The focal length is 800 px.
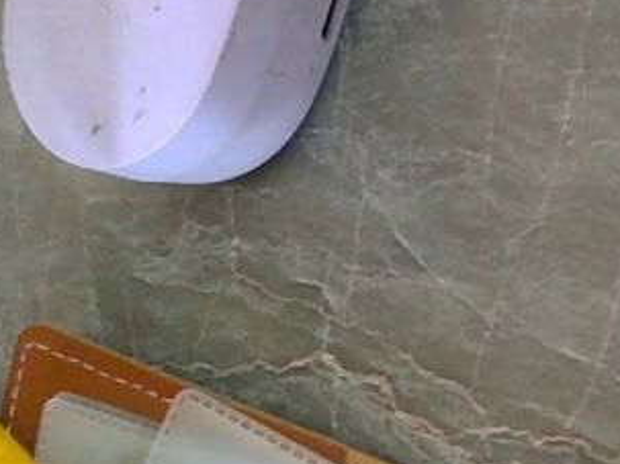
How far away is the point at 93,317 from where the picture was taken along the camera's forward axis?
0.463ft

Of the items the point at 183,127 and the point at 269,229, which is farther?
the point at 269,229

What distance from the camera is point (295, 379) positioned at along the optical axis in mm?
116

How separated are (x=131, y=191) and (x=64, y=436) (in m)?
0.04

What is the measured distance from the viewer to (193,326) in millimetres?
128

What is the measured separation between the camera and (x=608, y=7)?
0.09m

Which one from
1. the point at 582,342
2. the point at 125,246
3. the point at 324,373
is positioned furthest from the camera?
the point at 125,246

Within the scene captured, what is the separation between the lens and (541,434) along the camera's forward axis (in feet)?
0.31

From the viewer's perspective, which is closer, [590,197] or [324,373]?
[590,197]

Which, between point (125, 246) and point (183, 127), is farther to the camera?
point (125, 246)

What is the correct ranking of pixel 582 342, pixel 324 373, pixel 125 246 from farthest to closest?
pixel 125 246 → pixel 324 373 → pixel 582 342

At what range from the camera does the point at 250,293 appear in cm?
12.1

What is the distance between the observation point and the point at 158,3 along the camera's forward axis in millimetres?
97

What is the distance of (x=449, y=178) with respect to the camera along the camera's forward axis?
0.338 feet

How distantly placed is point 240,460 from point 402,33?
0.06 m

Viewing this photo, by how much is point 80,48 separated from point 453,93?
46mm

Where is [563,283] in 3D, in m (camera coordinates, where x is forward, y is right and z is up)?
(0.093, 0.030, -0.006)

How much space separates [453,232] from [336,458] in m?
0.03

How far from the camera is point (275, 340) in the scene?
118 millimetres

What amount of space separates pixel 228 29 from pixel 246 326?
4.6cm

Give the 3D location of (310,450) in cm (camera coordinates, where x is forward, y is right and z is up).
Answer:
(10.8, 0.0, -3.0)

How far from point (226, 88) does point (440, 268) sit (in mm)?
34

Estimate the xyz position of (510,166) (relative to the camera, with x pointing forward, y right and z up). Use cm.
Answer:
(9.8, 2.5, 0.8)
